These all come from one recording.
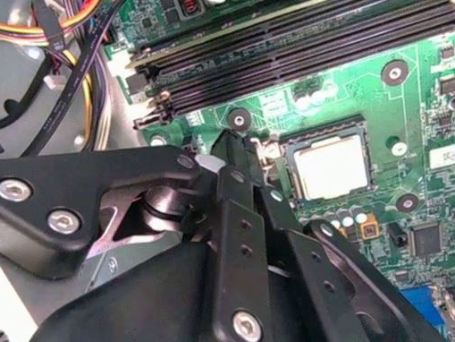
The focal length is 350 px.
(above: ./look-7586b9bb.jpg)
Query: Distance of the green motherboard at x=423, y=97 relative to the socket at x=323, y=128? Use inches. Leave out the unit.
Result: 2
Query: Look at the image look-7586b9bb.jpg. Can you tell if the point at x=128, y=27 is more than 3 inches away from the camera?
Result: yes
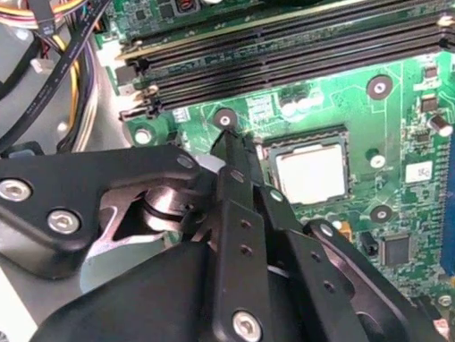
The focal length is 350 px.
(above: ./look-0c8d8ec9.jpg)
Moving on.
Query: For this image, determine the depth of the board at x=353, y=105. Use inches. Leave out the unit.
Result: 7
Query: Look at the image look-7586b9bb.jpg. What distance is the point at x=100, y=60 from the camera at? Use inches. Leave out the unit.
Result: 6
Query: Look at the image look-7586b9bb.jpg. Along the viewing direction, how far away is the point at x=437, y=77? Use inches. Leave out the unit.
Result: 7
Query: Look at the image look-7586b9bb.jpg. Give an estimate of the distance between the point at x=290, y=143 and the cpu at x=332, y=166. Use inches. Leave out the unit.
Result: 1
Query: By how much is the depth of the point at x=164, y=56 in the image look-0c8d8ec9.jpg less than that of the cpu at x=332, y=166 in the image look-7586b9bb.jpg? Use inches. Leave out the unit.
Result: 1
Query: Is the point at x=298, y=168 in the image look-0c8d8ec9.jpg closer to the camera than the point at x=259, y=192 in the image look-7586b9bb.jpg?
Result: no
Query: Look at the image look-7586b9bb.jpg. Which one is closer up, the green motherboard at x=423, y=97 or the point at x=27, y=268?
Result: point at x=27, y=268
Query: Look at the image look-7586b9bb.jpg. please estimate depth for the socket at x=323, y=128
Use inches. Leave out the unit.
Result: 7
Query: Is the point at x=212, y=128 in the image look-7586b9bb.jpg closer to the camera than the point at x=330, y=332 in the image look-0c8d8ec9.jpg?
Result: no
